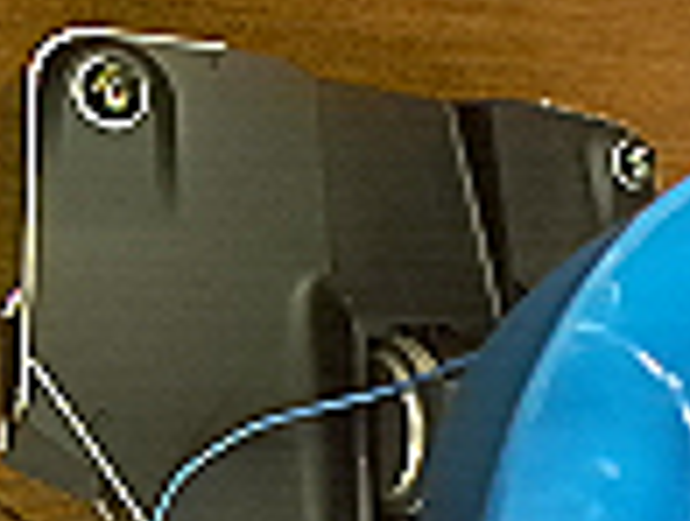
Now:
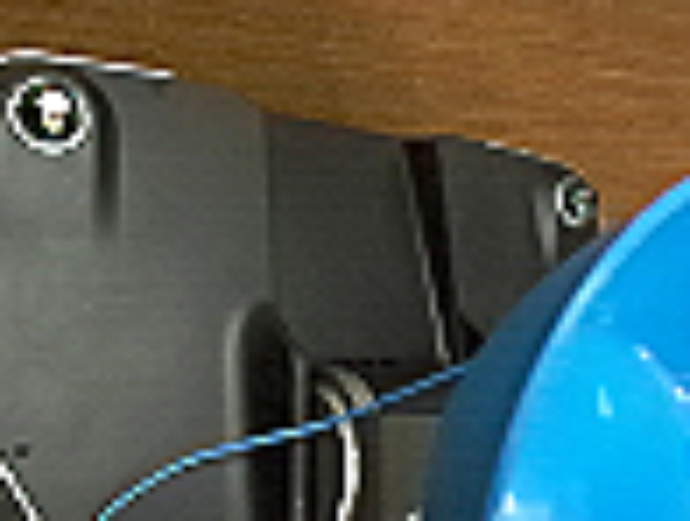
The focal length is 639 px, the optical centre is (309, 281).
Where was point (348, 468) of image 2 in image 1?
[411, 433]
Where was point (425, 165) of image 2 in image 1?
[477, 126]
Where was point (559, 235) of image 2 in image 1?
[616, 199]
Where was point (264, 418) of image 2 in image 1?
[328, 384]
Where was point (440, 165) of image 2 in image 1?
[491, 130]
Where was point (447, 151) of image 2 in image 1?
[498, 116]
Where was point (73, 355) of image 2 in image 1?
[144, 327]
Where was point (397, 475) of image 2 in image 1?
hidden
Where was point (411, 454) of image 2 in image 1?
hidden
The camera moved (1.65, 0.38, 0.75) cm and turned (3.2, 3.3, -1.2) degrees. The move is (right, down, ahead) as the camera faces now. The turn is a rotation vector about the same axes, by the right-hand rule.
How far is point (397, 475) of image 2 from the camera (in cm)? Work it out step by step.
In image 1: hidden, so can't triangulate
Depth ≈ 40.7 cm
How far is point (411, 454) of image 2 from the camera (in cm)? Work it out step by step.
In image 1: hidden, so can't triangulate
Depth ≈ 41.4 cm
